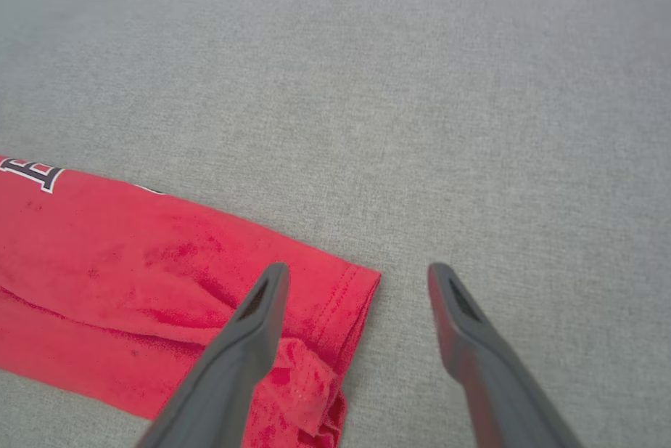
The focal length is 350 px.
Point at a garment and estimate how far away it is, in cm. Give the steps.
Position in the image: (109, 270)
Endpoints: (76, 392), (147, 189)
Apparent size = √((147 - 76)² + (392 - 189)²) = 215 px
Real size ≈ 13.0 cm
Depth = focal length × real size / apparent size = 350 × 13.0 / 215 = 21.2 cm
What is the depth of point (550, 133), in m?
0.229
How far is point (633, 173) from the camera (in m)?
0.214
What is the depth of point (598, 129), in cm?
22.8
